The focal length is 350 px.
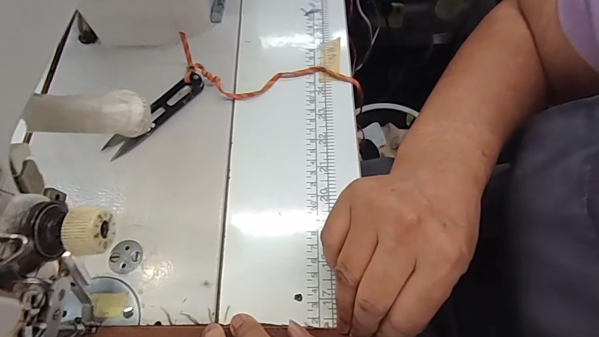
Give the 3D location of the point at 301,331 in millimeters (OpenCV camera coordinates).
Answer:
(1, 103, 223)

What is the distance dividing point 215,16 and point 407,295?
314mm

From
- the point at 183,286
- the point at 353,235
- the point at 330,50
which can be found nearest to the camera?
the point at 353,235

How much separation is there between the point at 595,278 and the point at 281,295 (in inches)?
7.12

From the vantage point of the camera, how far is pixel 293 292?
0.25 m

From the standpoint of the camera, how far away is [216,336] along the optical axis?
0.709ft

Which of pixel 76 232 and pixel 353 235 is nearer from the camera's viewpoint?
pixel 76 232

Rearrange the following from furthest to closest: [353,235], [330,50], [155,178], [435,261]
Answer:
[330,50] > [155,178] > [353,235] > [435,261]

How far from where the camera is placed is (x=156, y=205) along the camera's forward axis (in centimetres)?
28.2

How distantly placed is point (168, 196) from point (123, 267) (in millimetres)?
61

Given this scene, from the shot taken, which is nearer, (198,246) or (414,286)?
(414,286)

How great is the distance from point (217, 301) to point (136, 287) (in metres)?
0.06

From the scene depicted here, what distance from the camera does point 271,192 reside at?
28.0 cm

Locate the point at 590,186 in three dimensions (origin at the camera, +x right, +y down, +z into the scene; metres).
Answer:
(0.161, 0.010, 0.196)

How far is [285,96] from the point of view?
31.8 centimetres

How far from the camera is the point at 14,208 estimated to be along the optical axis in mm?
137

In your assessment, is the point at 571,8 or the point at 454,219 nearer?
the point at 454,219

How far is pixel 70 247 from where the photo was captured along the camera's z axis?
0.14 metres

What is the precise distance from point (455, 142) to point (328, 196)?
9.9cm

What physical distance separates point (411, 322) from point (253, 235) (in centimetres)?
12.6

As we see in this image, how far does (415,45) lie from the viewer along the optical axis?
102.4 centimetres

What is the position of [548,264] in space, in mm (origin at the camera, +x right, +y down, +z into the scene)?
(145, 56, 206)

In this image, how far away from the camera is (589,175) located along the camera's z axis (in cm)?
20.1
